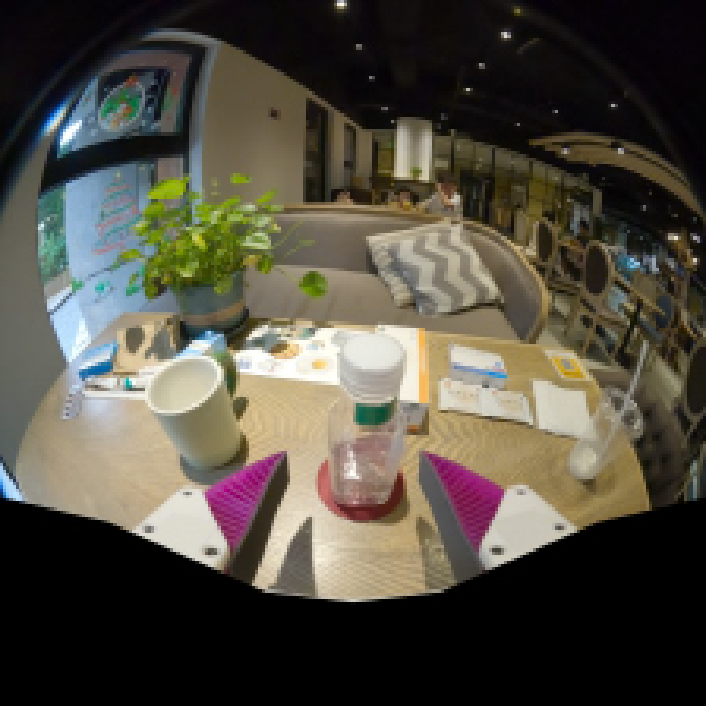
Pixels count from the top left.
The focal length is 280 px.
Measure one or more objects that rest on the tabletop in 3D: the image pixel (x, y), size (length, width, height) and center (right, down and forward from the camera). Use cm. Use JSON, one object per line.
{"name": "white ceramic cup", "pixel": [190, 398], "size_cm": [9.0, 8.4, 9.5], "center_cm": [-16.4, 6.7, 25.3]}

